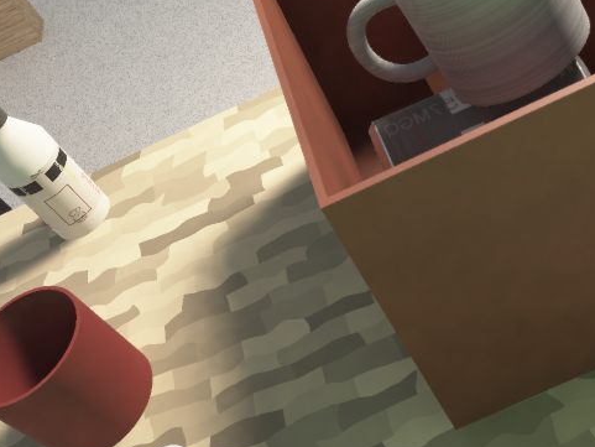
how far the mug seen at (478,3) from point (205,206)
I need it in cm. 38.1 cm
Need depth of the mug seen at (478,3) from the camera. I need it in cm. 33.1 cm
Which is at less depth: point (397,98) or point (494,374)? point (494,374)
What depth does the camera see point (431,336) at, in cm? 36.6 cm
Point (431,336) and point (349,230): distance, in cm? 9.6 cm
